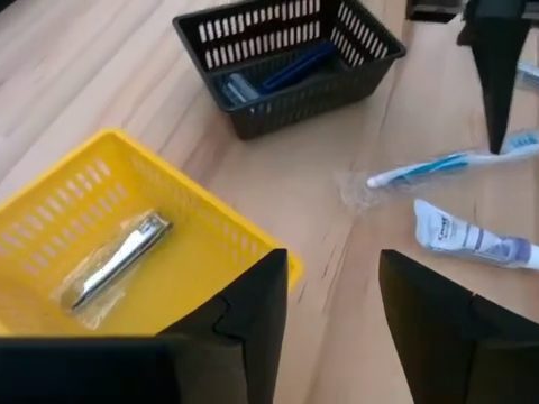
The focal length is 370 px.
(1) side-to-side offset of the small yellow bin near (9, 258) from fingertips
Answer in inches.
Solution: 6.9 inches to the left.
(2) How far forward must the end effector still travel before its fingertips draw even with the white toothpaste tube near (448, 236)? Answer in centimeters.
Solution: 13.2 centimeters.
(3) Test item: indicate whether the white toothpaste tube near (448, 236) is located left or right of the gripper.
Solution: Right.
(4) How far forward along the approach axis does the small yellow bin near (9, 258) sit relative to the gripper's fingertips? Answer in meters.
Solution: 0.084 meters.
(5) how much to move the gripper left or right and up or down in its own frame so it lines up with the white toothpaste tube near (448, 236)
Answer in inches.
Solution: 3.5 inches to the right; 2.0 inches down.
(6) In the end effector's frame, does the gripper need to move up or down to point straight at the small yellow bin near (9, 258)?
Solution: Down.
